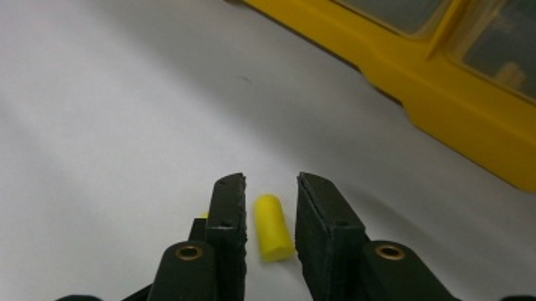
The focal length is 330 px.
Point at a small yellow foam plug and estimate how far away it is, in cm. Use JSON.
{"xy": [273, 237], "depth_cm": 10.8}
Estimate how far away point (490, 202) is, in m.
0.123
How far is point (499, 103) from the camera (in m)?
0.113
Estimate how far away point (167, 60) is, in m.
0.167
